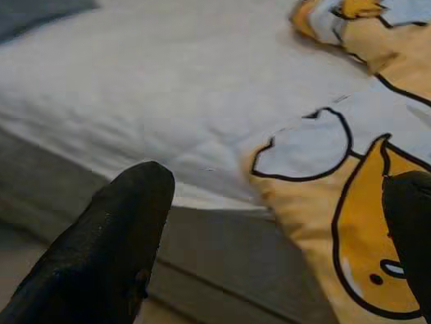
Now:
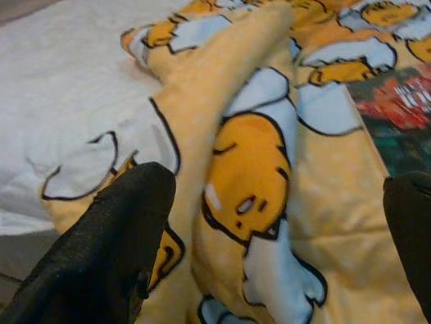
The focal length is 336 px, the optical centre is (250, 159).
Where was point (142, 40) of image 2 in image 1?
[332, 11]
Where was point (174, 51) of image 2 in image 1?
[392, 25]
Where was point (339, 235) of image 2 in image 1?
out of view
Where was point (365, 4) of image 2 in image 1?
out of view
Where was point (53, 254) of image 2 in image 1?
on the gripper
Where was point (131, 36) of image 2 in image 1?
[310, 6]
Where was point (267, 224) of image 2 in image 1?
out of view
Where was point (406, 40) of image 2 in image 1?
out of view
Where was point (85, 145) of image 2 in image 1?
[301, 120]
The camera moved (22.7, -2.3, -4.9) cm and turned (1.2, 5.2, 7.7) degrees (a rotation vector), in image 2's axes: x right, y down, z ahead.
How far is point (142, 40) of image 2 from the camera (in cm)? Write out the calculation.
In image 1: (332, 11)
Lens distortion: small
Without the rotation = (332, 11) rotated by (-1.2, -5.2, -7.7) degrees = (280, 14)
Disparity in x = 280 - 142 = 138 px
Pixels from centre = 280 - 250 = 30 px
Depth = (focal length * move right - pixels from centre * move ahead) / disparity = (336 * 22.7 - 30 * (-4.9)) / 138 = (7627.2 - (-147)) / 138 = 7774.2 / 138 = 56.3 cm
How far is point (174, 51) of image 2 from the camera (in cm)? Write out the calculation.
In image 1: (392, 25)
Lens distortion: small
Without the rotation = (392, 25) rotated by (-1.2, -5.2, -7.7) degrees = (339, 22)
Disparity in x = 339 - 174 = 165 px
Pixels from centre = 339 - 250 = 89 px
Depth = (focal length * move right - pixels from centre * move ahead) / disparity = (336 * 22.7 - 89 * (-4.9)) / 165 = (7627.2 - (-436.1)) / 165 = 8063.3 / 165 = 48.9 cm
